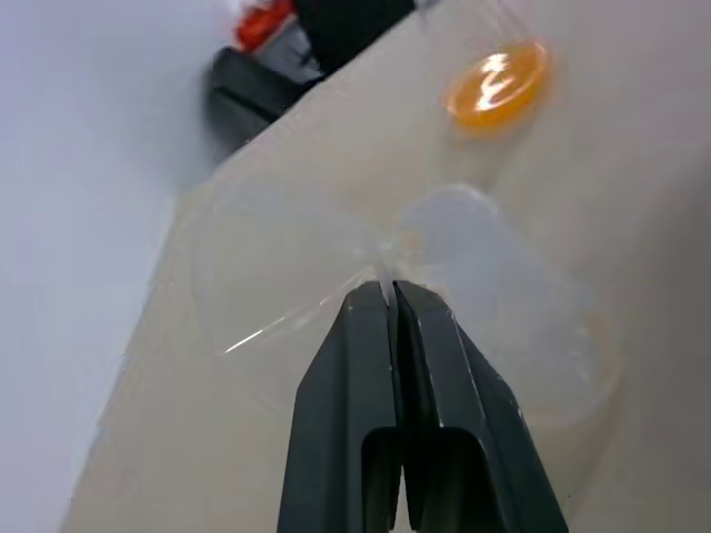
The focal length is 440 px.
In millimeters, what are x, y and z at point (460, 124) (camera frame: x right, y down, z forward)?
(82, -112, 341)

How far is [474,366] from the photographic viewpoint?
0.067 metres

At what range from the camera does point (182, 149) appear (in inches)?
33.90

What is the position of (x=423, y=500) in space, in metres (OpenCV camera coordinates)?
(0.011, 0.036, 0.067)

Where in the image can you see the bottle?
(500, 289)

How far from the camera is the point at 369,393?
0.198 ft

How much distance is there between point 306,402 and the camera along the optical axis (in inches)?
2.49

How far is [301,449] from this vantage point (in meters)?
0.058

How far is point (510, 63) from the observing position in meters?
0.335

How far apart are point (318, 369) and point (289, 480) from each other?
17mm

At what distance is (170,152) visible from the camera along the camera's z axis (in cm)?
83.7

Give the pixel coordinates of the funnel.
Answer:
(279, 268)

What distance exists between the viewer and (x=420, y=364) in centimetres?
6.7
